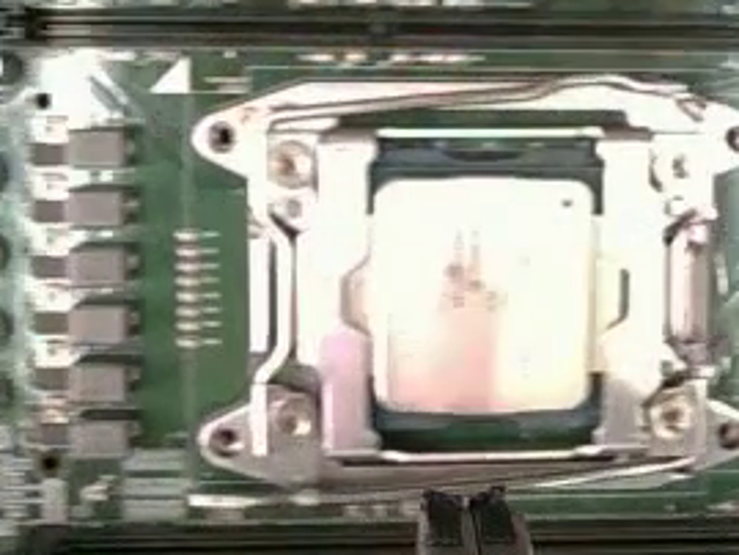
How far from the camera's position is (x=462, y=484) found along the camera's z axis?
207 mm

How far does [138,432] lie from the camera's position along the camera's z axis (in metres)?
0.21

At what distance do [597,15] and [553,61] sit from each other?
12 millimetres

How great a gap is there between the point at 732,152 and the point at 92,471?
0.439 ft

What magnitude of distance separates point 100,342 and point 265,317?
30 mm

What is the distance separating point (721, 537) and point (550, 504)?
1.29 inches

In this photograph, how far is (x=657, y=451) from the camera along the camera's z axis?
20.4cm

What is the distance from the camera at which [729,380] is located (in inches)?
8.17

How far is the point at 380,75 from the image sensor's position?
196 millimetres

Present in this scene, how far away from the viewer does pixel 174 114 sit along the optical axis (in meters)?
0.20

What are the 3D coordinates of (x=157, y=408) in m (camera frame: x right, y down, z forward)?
(-0.039, 0.024, 0.207)

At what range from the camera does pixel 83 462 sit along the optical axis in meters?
0.21

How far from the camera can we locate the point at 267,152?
0.640 ft

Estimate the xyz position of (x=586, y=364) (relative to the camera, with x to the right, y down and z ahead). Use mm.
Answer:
(40, 16, 199)

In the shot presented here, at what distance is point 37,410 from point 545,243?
9.9 cm

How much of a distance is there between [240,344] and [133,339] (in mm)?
20

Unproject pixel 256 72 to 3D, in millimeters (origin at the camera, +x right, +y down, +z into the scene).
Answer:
(-20, -37, 197)

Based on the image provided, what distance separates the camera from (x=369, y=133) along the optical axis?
0.635 ft
